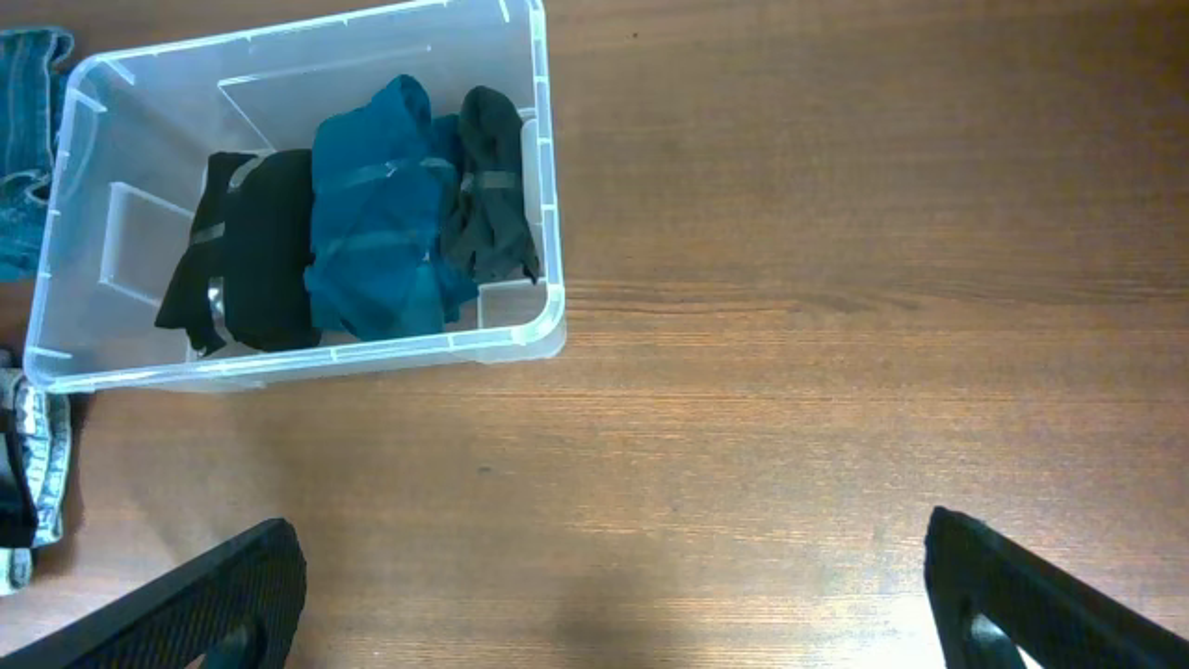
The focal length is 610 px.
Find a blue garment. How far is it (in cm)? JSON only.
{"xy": [391, 294], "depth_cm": 48.3}
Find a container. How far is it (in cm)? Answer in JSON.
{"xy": [236, 91], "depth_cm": 52.2}
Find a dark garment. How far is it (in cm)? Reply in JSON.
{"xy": [236, 288], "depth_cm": 49.9}
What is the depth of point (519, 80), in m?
0.539
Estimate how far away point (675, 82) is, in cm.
57.5
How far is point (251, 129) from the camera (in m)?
0.568
